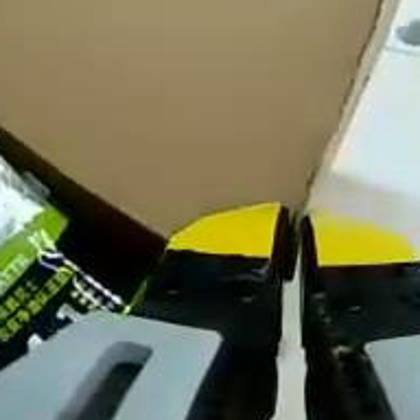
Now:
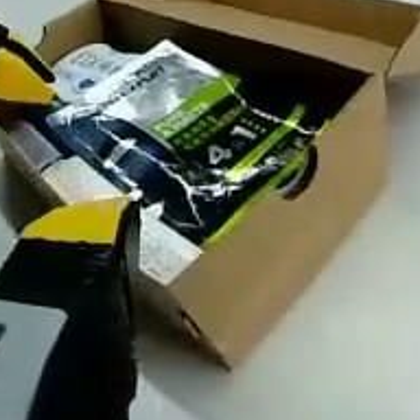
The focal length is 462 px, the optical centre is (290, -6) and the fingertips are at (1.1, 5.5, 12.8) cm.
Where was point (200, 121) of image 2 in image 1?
[17, 288]
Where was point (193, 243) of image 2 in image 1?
out of view
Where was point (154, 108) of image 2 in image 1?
out of view
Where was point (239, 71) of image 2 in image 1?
[65, 200]
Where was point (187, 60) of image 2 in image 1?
[0, 180]
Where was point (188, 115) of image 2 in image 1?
[3, 276]
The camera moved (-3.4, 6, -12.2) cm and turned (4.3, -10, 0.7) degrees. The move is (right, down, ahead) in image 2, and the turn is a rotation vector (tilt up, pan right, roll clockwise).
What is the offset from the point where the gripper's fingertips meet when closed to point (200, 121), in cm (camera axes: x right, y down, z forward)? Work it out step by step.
In image 1: (17, 288)
Lens distortion: too large to triangulate
Depth by eye ≈ 26.9 cm
Right of the camera ≈ -5.4 cm
Down from the camera ≈ 7.7 cm
From the fingertips = (right, down, depth) − fingertips = (-5.4, 7.7, 26.9) − (1.1, 5.5, 12.8) = (-6.5, 2.2, 14.1) cm
Is that point where the fingertips would close? no
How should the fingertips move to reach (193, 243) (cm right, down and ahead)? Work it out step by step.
In image 1: out of view, so can't triangulate
Depth by eye ≈ 18.5 cm
Right of the camera ≈ -4.4 cm
Down from the camera ≈ 11.4 cm
From the fingertips = (right, down, depth) − fingertips = (-4.4, 11.4, 18.5) − (1.1, 5.5, 12.8) = (-5.5, 5.9, 5.7) cm
Is that point where the fingertips would close? no
